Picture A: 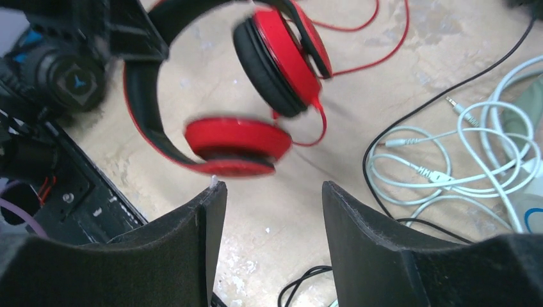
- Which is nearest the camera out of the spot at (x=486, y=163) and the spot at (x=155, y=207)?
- the spot at (x=486, y=163)
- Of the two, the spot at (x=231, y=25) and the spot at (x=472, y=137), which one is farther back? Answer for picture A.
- the spot at (x=231, y=25)
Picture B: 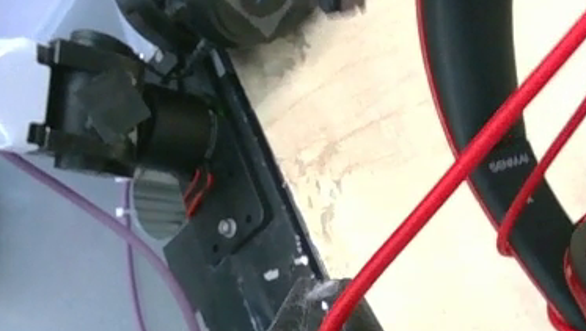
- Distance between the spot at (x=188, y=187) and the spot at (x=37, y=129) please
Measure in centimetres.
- 15.1 cm
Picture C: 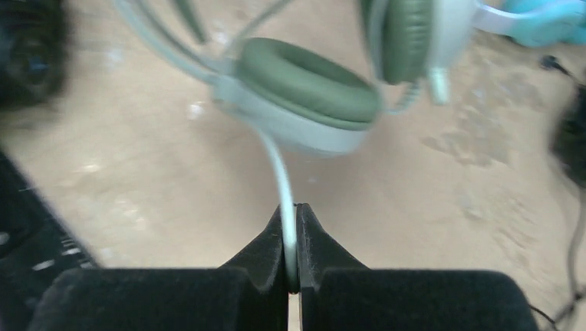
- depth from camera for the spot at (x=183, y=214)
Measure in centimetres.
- 36.3 cm
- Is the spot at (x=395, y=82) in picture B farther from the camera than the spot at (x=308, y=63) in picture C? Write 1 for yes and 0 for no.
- 1
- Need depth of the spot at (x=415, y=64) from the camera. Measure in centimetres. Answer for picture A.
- 34.2 cm
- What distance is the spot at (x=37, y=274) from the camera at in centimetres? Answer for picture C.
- 33.7 cm
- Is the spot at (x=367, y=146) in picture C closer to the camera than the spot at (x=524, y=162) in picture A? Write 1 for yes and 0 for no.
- 0
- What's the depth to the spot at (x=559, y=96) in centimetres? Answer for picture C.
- 41.9 cm
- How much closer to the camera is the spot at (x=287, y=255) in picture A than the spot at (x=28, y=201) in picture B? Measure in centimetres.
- 41.8 cm
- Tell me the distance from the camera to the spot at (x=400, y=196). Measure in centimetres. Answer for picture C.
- 38.7 cm
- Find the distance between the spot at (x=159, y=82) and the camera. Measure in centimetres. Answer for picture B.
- 57.6 cm
